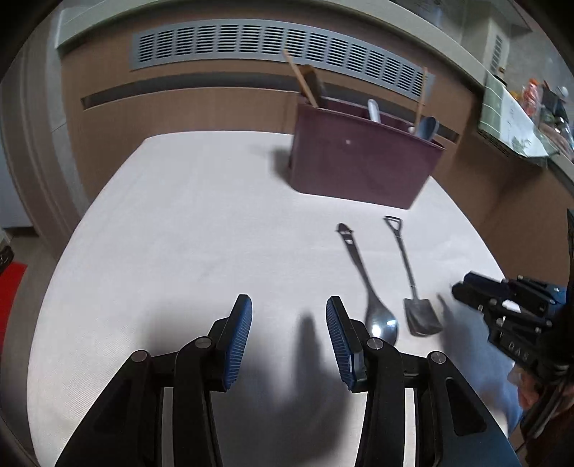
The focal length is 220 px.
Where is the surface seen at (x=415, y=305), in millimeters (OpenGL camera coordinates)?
(117, -57, -172)

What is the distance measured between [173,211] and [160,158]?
138mm

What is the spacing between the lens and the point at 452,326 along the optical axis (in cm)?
15.9

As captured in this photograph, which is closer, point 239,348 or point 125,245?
point 239,348

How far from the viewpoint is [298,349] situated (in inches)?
5.35

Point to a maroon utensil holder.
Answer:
[362,158]

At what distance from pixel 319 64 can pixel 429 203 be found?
30.5 centimetres

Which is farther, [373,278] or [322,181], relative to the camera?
[322,181]

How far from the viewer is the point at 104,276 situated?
0.462 ft

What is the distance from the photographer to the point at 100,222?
0.178 m

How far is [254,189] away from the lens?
249 mm

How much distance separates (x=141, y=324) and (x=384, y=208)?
0.292 m

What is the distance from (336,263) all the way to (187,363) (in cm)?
15.3

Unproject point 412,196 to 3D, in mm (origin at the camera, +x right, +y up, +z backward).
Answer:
(170, 63, -262)

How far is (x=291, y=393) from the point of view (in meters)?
0.114

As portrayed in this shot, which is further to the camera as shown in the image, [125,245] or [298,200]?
[298,200]

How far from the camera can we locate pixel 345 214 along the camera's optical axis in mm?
243

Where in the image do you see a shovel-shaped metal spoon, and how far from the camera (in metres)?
[412, 283], 0.189 metres

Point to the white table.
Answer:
(179, 234)

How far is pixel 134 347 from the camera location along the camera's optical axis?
0.112 m
